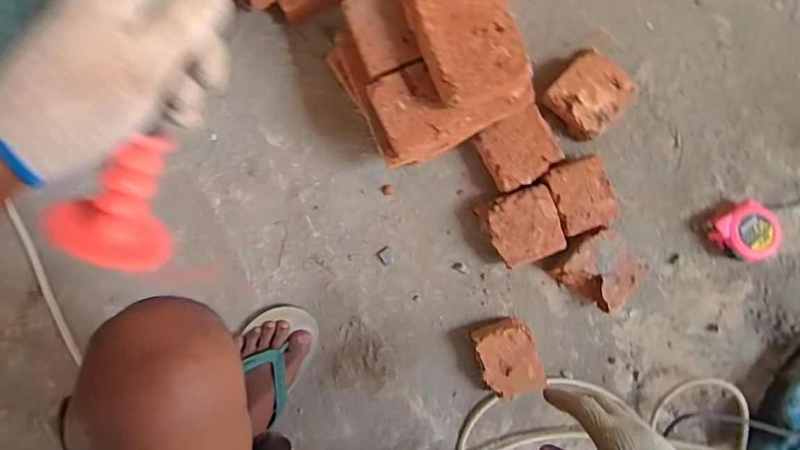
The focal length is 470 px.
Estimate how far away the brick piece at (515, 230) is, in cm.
73.9
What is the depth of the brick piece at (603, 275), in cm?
73.1
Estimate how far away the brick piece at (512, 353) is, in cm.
73.2
